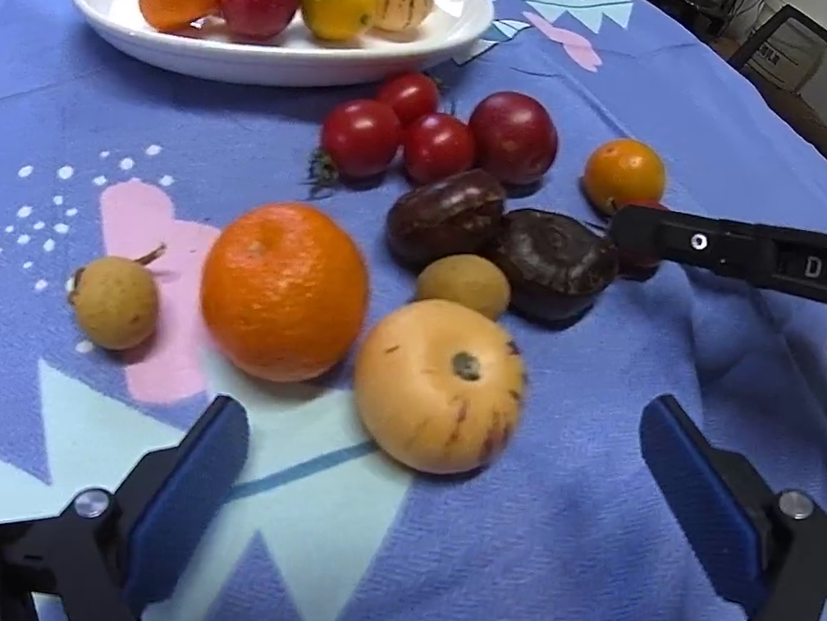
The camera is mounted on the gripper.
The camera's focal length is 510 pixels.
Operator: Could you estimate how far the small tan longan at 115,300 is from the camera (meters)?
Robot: 0.110 meters
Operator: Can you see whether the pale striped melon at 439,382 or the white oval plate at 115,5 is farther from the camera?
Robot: the white oval plate
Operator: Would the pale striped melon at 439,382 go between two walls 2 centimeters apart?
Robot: no
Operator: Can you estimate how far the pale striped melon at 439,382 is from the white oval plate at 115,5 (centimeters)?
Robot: 26.7 centimeters
